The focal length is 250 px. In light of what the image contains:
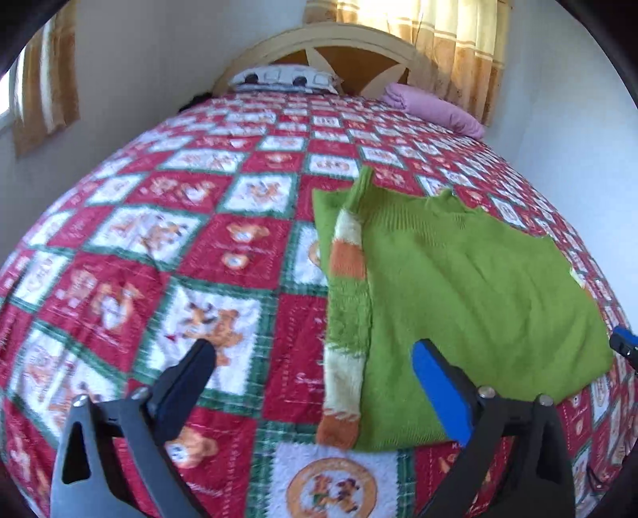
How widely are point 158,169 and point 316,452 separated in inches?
15.88

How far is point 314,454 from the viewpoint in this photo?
4.44 inches

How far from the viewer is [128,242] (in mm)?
198

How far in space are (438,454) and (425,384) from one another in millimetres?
84

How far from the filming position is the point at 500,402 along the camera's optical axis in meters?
0.06

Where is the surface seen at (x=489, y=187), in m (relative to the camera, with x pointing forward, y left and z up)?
(0.429, -0.412, 0.195)

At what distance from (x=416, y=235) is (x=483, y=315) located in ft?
0.35

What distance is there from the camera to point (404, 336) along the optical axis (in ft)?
0.53

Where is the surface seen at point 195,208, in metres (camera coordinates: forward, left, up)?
(0.243, 0.127, 0.069)

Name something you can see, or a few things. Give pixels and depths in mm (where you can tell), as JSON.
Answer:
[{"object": "wooden headboard", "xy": [342, 48]}, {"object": "patterned pillow", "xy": [283, 78], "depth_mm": 1046}, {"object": "small green knitted sweater", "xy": [458, 295], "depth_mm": 192}, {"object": "folded pink blanket", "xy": [434, 109], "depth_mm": 965}]

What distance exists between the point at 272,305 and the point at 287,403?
0.237 ft

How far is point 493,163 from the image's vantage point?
0.63 m

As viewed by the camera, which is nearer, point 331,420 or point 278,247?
point 331,420

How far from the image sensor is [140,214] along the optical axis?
228 mm

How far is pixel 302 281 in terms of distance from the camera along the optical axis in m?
0.19

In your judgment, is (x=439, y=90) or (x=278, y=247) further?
(x=439, y=90)

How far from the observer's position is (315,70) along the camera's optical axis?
1.02 meters

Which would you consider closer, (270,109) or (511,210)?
(511,210)
